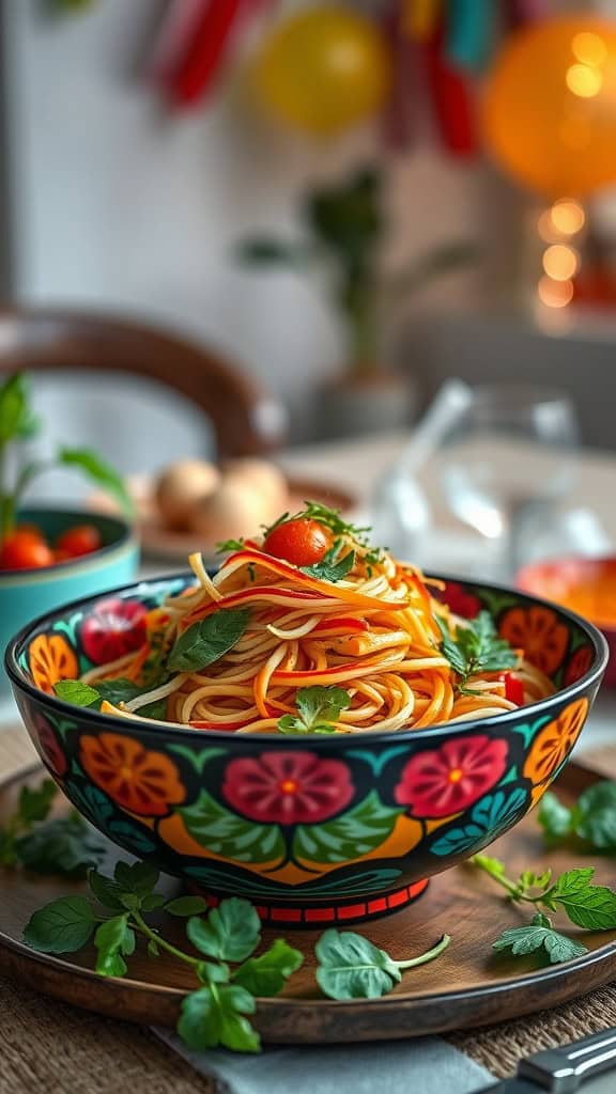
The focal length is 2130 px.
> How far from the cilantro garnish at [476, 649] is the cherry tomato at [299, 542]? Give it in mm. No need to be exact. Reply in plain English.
Roughly 78 mm.
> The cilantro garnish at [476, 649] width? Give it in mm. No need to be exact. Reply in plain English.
Maybe 30 mm.
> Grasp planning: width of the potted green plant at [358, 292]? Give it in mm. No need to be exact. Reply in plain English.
Looks like 355 mm.
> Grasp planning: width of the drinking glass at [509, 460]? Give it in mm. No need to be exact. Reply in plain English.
Around 79 mm across.
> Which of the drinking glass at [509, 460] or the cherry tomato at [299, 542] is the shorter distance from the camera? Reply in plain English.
It looks like the cherry tomato is nearer.
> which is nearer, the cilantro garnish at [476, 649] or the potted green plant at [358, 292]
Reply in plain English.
The cilantro garnish is closer.
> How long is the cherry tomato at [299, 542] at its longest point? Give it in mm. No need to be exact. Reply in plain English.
Probably 26 mm.
